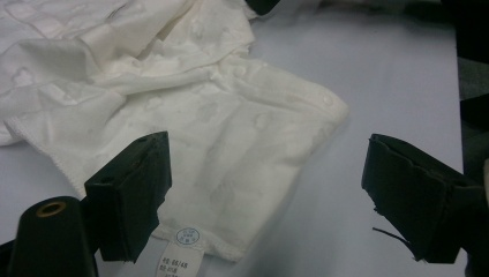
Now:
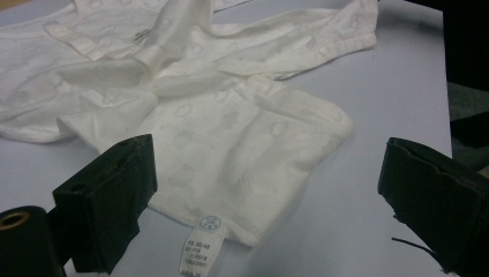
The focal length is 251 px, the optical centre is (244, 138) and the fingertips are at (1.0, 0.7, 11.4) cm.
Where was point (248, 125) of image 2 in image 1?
[229, 117]
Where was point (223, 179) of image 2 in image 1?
[201, 183]
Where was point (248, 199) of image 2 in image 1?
[230, 207]
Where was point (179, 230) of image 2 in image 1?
[152, 245]
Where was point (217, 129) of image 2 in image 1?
[193, 124]
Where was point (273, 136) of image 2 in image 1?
[257, 130]
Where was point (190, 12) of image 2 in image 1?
out of view
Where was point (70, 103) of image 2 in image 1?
[28, 99]
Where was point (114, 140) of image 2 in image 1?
[76, 143]
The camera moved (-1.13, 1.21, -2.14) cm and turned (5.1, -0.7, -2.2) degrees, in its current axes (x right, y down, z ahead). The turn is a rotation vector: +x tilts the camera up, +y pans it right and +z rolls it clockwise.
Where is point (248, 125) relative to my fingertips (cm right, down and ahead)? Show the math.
In image 1: (229, 117)
Lens distortion: small
Corrected for the turn = (229, 117) rotated by (-5.1, 0.7, 2.2) degrees = (233, 139)
Shift in x = 233 - 248 = -15 px
Pixels from centre = 233 - 244 = -11 px
Depth = (focal length * move right - pixels from centre * move ahead) / shift = (251 * (-1.13) - (-11) * (-2.14)) / (-15) = (-283.63 - 23.54) / (-15) = -307.17 / (-15) = 20.5 cm
Right of the camera = (x - centre x) * depth / focal length = (248 - 244) * 20.5 / 251 = 0.3 cm
Down from the camera = (y - centre y) * depth / focal length = (125 - 138) * 20.5 / 251 = -1.1 cm
From the fingertips = (right, down, depth) - fingertips = (0.3, -1.1, 20.5) - (1.0, 0.7, 11.4) = (-0.7, -1.8, 9.1) cm
Would closing now pinch that exact spot? no
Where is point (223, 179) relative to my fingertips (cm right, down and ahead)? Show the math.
In image 1: (201, 183)
Lens distortion: small
Corrected for the turn = (201, 183) rotated by (-5.1, 0.7, 2.2) degrees = (201, 205)
Shift in y = 205 - 179 = 26 px
Pixels from centre = 205 - 138 = 67 px
Depth = (focal length * move down - pixels from centre * move ahead) / shift = (251 * 1.21 - 67 * (-2.14)) / 26 = (303.71 - (-143.38)) / 26 = 447.09 / 26 = 17.2 cm
Right of the camera = (x - centre x) * depth / focal length = (223 - 244) * 17.2 / 251 = -1.4 cm
Down from the camera = (y - centre y) * depth / focal length = (179 - 138) * 17.2 / 251 = 2.8 cm
From the fingertips = (right, down, depth) - fingertips = (-1.4, 2.8, 17.2) - (1.0, 0.7, 11.4) = (-2.4, 2.1, 5.8) cm
Would closing now pinch that exact spot? no
